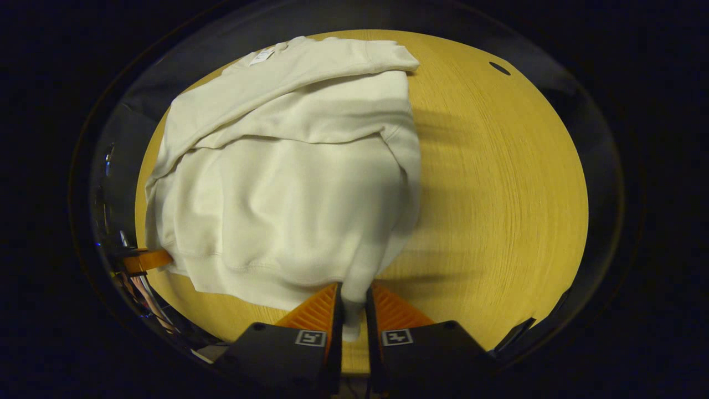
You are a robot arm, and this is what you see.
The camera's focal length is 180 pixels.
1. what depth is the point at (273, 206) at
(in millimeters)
140 mm.
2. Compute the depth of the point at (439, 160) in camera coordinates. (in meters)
0.156 m.
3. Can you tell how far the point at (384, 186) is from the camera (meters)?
0.139 m.
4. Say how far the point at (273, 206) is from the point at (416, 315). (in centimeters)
14.1 cm.
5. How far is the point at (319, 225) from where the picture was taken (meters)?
0.135 m.
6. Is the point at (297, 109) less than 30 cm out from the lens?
Yes.
